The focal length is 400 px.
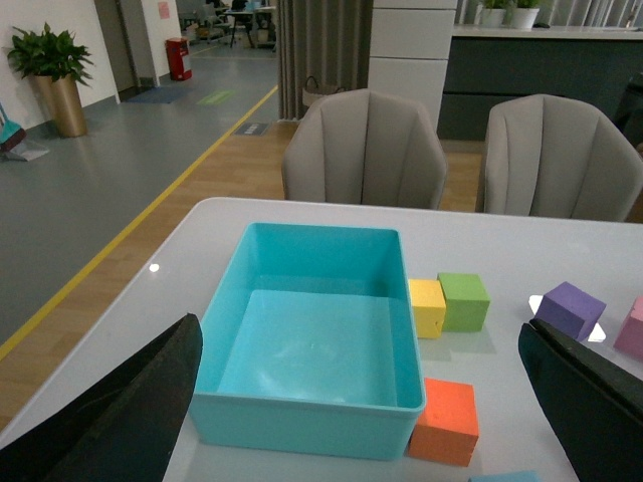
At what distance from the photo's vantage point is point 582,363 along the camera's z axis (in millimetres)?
80

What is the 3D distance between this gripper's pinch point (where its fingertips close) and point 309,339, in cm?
48.2

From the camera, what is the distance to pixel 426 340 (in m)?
0.571

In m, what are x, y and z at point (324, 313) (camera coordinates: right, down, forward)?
(0.004, 0.103, 0.617)

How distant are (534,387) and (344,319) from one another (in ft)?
1.700

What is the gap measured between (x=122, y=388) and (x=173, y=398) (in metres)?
0.016

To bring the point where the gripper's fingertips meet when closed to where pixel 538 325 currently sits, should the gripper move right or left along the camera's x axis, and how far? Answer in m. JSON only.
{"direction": "right", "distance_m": 0.043}

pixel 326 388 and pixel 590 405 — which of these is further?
pixel 326 388

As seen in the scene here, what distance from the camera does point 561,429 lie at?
86 millimetres

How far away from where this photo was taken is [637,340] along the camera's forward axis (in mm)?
535

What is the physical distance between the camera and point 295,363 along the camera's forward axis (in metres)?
0.535

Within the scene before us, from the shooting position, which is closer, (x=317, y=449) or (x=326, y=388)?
(x=317, y=449)

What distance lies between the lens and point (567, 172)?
98.9 centimetres

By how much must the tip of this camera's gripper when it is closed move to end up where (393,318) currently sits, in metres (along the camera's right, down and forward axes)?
(0.094, 0.081, 0.469)

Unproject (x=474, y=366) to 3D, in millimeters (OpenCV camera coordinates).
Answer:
(205, 159, 532)

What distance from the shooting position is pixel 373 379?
1.678 feet

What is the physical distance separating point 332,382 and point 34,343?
5.009 feet

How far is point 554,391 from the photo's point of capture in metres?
0.088

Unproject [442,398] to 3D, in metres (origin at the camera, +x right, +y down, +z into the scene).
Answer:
(0.127, 0.159, 0.419)

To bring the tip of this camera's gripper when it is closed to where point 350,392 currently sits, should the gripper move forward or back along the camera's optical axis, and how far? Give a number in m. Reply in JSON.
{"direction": "forward", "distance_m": 0.394}

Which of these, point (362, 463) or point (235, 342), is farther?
point (235, 342)

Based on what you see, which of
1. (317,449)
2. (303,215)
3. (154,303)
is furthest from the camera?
(303,215)

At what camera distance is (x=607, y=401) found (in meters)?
0.073

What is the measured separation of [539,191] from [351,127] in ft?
1.645

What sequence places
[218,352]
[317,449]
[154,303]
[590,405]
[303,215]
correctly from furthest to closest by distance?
[303,215], [154,303], [218,352], [317,449], [590,405]

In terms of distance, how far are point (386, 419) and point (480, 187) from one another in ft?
2.606

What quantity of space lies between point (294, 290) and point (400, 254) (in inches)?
7.51
